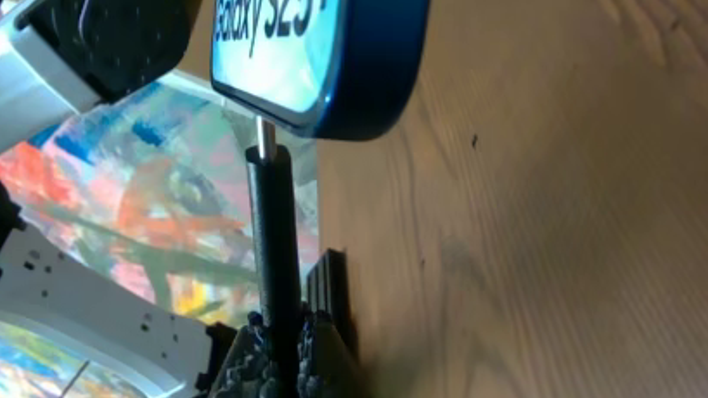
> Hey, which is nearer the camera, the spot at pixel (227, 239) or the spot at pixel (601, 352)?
the spot at pixel (601, 352)
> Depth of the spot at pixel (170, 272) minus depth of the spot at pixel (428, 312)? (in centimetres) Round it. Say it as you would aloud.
seventy-six centimetres
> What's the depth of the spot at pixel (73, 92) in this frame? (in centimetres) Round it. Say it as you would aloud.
twenty-four centimetres
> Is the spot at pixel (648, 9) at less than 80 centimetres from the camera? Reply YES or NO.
YES
